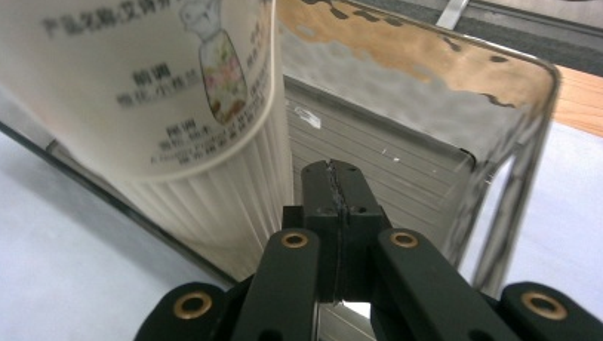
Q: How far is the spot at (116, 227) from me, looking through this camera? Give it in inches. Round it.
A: 8 inches.
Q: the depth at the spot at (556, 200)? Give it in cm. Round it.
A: 19 centimeters.
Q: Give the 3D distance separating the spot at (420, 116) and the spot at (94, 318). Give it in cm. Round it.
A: 22 centimeters.
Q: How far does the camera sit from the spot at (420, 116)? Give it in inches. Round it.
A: 8 inches.
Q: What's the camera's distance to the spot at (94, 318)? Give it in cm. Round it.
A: 17 centimeters.
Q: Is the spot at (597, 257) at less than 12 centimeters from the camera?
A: No.
